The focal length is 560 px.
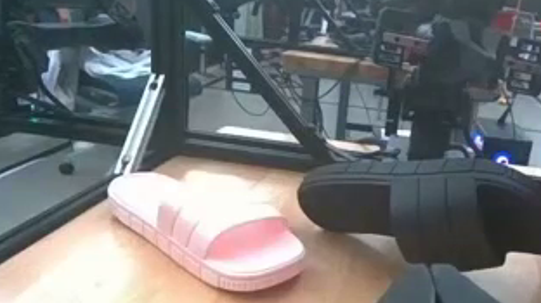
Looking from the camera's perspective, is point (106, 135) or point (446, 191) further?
point (106, 135)

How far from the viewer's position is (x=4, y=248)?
1.737 feet

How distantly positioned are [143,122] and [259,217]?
328 mm

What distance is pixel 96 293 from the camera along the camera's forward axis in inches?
18.31

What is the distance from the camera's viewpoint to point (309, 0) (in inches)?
93.25

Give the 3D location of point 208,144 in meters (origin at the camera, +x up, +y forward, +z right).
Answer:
(0.008, 0.833, -0.083)

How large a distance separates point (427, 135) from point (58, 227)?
1.468 feet

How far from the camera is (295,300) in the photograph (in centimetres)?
45.7

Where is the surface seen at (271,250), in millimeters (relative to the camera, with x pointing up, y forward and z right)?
(-87, 490, 2)

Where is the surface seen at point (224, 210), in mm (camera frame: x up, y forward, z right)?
(-52, 501, -38)

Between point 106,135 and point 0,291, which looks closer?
point 0,291

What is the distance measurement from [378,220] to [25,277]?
30.6cm

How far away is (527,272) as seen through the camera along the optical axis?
0.510m

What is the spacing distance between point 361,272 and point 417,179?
106 mm

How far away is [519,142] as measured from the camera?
2.760 meters

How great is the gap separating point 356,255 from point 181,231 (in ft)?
0.552

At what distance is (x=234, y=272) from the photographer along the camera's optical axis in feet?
1.520

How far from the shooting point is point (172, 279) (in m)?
0.489

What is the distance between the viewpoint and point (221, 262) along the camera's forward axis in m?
0.476

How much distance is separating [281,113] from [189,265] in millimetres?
333
